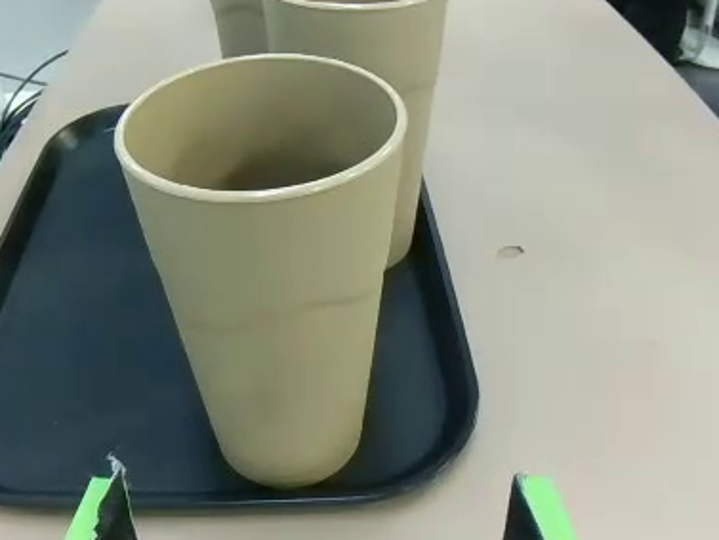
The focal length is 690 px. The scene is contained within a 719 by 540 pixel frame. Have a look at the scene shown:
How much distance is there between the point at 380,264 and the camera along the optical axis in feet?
0.712

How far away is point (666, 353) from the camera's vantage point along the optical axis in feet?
1.123

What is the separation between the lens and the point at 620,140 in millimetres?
501

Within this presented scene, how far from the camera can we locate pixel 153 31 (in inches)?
25.72

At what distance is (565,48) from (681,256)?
1.001ft

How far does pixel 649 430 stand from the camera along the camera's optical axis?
0.307 meters

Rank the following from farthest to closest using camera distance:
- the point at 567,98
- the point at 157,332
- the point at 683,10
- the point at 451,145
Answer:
the point at 683,10
the point at 567,98
the point at 451,145
the point at 157,332

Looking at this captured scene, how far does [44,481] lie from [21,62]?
9.432 feet

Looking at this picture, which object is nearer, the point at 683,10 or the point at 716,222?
the point at 716,222

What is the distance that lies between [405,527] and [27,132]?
1.418 feet

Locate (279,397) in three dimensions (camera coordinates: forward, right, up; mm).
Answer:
(232, -27, -44)

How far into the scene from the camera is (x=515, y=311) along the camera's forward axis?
1.200ft

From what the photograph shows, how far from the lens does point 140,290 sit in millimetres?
372

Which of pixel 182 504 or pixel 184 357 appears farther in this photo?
pixel 184 357

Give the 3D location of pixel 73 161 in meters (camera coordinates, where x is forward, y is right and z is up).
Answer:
(0.472, -0.208, 0.081)

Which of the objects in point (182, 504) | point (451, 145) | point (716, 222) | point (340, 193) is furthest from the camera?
point (451, 145)

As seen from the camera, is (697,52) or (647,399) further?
(697,52)

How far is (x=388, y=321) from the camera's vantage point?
0.354 meters

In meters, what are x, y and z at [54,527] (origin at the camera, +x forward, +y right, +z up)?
(0.264, -0.131, -0.111)

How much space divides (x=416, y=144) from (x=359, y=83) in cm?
11.3

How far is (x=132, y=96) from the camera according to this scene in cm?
54.6

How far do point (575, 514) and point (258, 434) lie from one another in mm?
140

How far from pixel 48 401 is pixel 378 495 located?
0.554ft
